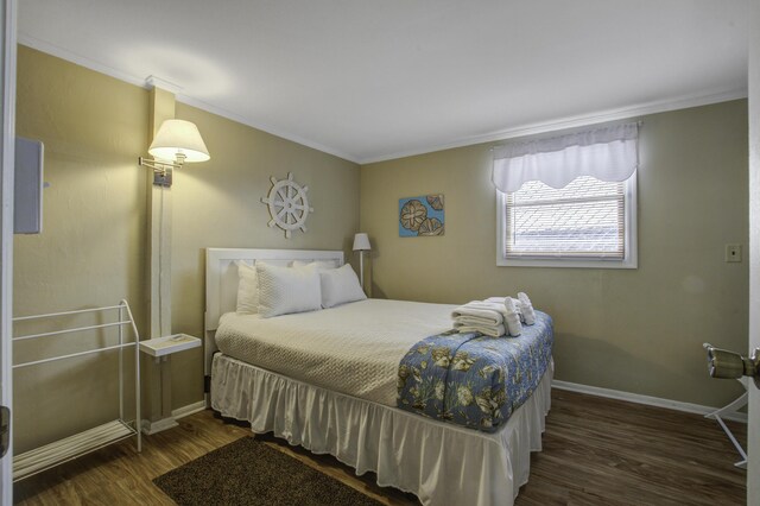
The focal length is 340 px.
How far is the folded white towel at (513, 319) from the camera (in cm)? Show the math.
Endpoints: (506, 297), (516, 336)
Physical size ~ 24.2 cm
Apparent size = sqrt((516 - 506)**2 + (336 - 297)**2) = 40 px
Depth = focal length * physical size / apparent size = 340 * 24.2 / 40 = 205.7 cm
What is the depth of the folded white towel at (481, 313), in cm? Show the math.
Endpoints: (452, 310), (503, 317)
Physical size ~ 31.4 cm
Apparent size = sqrt((503 - 452)**2 + (317 - 310)**2) = 51 px
Depth = focal length * physical size / apparent size = 340 * 31.4 / 51 = 209.3 cm
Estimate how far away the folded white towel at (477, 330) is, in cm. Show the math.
Endpoints: (455, 330), (505, 331)
Physical size ~ 29.7 cm
Apparent size = sqrt((505 - 455)**2 + (331 - 330)**2) = 50 px
Depth = focal length * physical size / apparent size = 340 * 29.7 / 50 = 202.0 cm
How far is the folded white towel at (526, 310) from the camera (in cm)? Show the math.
Endpoints: (520, 291), (532, 325)
Physical size ~ 24.6 cm
Apparent size = sqrt((532 - 520)**2 + (325 - 291)**2) = 36 px
Depth = focal length * physical size / apparent size = 340 * 24.6 / 36 = 232.3 cm
